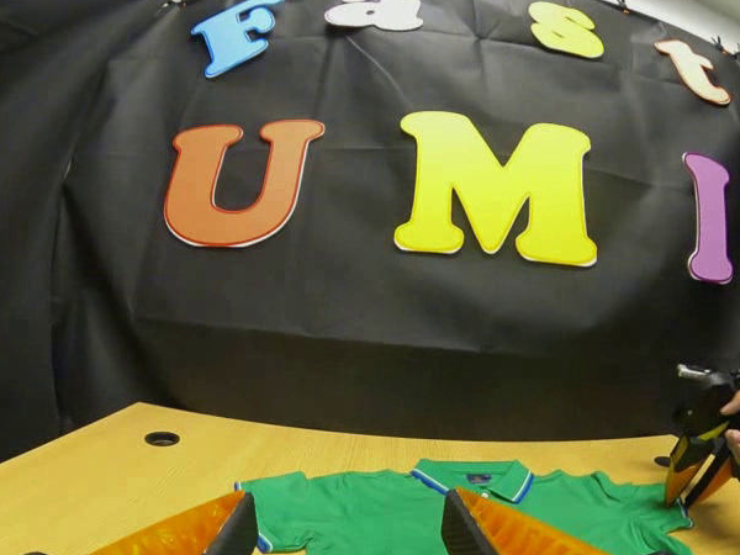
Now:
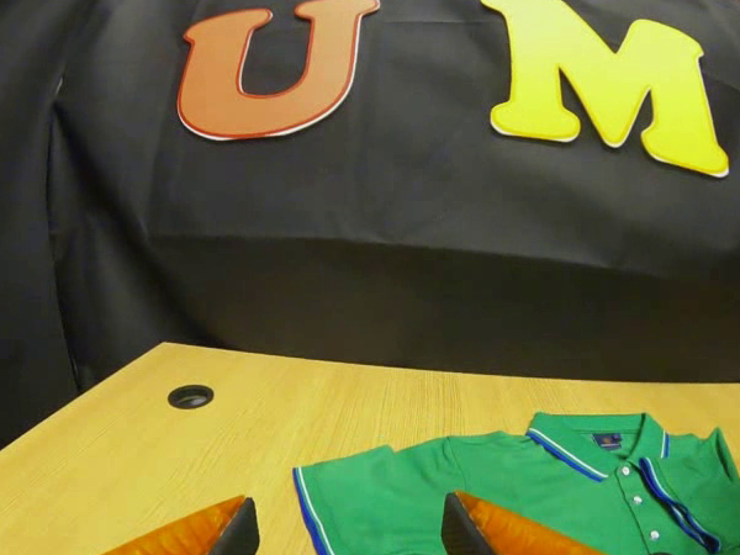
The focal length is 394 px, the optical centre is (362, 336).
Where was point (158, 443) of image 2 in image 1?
[137, 467]
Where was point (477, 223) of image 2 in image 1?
[380, 320]
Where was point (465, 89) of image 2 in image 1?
[379, 208]
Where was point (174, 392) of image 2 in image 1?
[147, 436]
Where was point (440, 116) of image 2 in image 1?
[359, 232]
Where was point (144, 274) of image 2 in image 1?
[126, 345]
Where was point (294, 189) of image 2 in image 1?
[246, 290]
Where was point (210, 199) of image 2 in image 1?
[183, 291]
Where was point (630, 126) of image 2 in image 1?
[507, 233]
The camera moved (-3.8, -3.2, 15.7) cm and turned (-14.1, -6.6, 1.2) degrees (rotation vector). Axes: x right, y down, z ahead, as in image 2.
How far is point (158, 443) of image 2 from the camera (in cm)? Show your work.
Match in image 1: (137, 467)
Lens distortion: too large to triangulate
Estimated depth ≈ 32.4 cm
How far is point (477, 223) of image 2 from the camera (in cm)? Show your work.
Match in image 1: (380, 320)
Lens distortion: too large to triangulate
Estimated depth ≈ 42.9 cm
